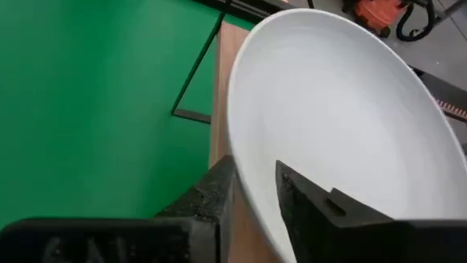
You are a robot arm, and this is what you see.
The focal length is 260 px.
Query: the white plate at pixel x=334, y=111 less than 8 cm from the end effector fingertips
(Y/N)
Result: N.
